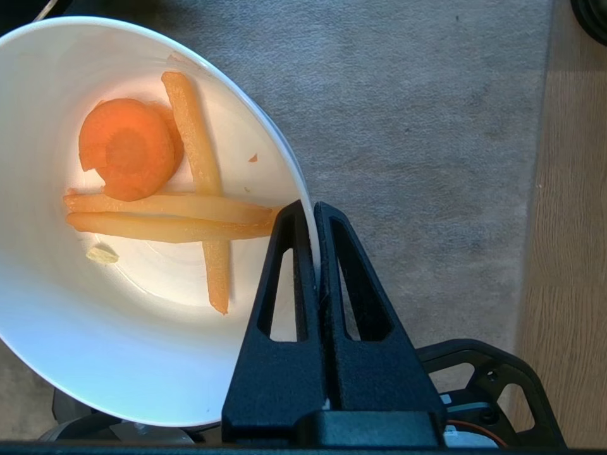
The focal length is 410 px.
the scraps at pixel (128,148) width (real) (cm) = 3.4
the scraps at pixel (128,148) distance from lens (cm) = 13.6
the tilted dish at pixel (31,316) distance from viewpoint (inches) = 5.4
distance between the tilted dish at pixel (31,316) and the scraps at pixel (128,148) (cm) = 6.7
